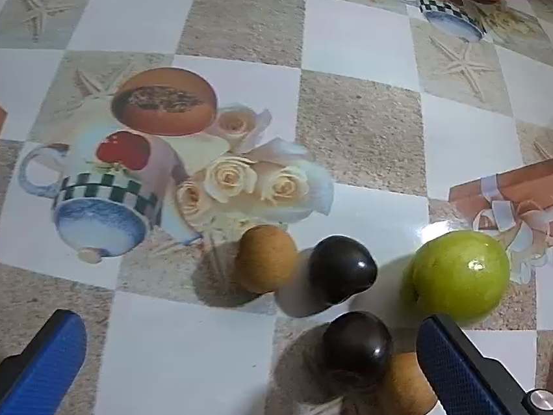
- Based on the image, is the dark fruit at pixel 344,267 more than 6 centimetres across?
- No
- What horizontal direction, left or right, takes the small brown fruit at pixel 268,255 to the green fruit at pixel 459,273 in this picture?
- Right
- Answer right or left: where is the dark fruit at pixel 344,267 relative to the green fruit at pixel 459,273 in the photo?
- Left
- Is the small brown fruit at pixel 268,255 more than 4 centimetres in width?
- No
